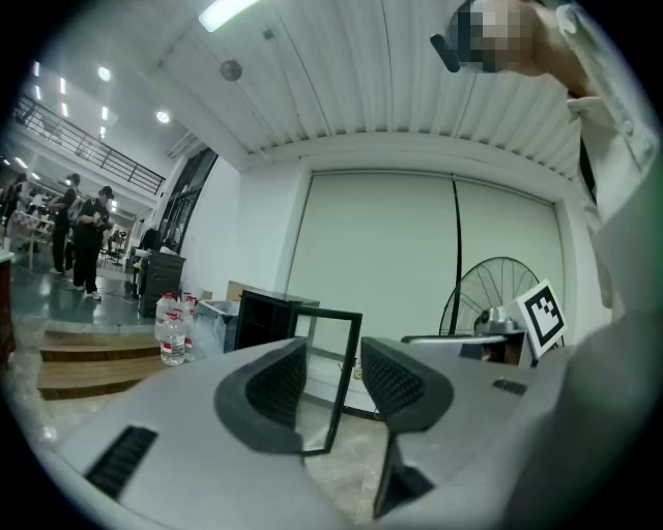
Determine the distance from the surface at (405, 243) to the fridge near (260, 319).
~140.5cm

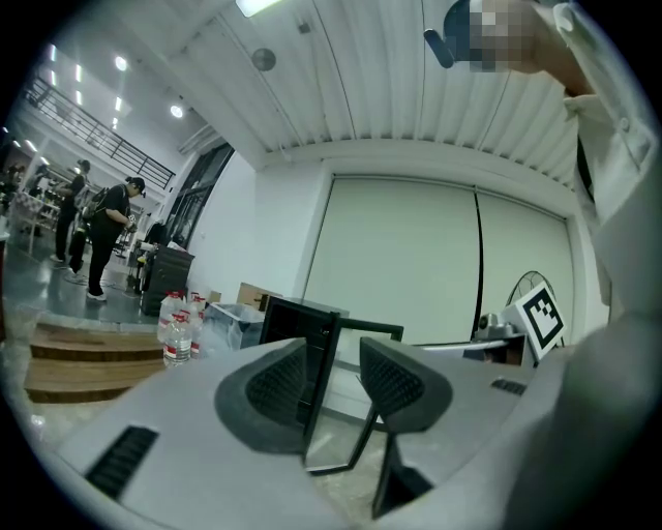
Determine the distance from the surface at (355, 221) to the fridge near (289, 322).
~123.8cm

